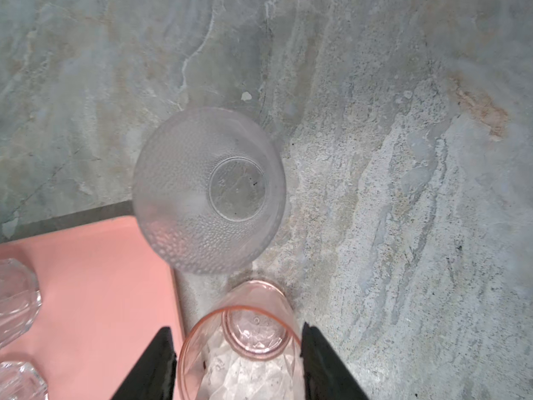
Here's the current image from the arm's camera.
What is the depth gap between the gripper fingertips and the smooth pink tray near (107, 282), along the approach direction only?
12.4 cm
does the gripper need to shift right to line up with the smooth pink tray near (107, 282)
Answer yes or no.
no
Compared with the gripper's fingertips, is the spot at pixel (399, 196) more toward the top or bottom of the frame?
top
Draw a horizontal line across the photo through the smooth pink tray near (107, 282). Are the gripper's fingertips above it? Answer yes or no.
no
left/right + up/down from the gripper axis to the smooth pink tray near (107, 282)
11.1 cm left, 10.0 cm down
